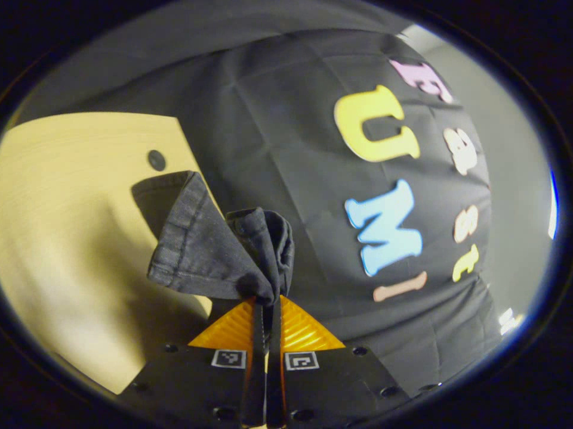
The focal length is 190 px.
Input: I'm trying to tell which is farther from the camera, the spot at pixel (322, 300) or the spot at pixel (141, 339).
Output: The spot at pixel (322, 300)
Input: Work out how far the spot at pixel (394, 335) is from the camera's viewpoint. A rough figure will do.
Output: 773 mm
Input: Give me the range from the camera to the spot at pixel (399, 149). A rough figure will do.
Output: 636 mm
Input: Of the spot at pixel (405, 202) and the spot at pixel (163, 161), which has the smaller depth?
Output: The spot at pixel (163, 161)
